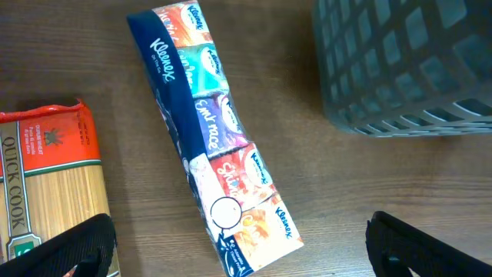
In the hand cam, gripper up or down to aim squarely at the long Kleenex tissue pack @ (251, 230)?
Down.
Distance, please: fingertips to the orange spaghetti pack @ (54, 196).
20.8 cm.
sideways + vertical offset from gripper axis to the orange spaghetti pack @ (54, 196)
Left 16.9 cm and down 6.9 cm.
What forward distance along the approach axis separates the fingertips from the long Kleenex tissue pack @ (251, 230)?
8.8 cm.
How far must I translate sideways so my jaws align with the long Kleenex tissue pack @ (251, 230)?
Right 0.5 cm.
